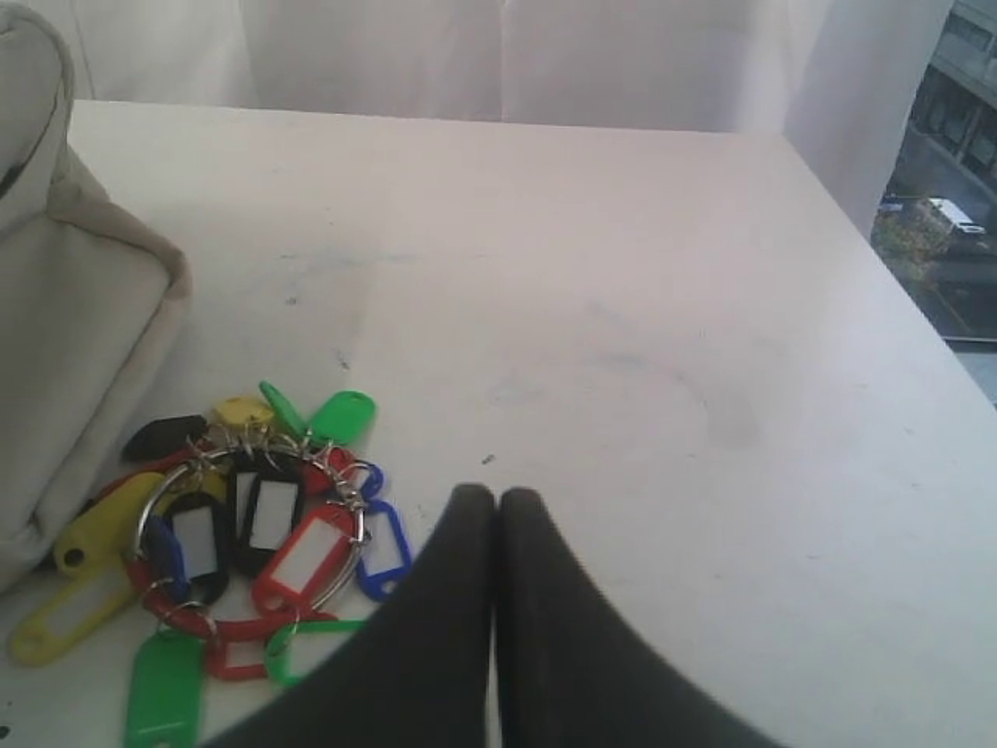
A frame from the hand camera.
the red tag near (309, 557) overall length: 1.9 inches
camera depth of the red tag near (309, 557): 11.8 inches
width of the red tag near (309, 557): 0.9 inches
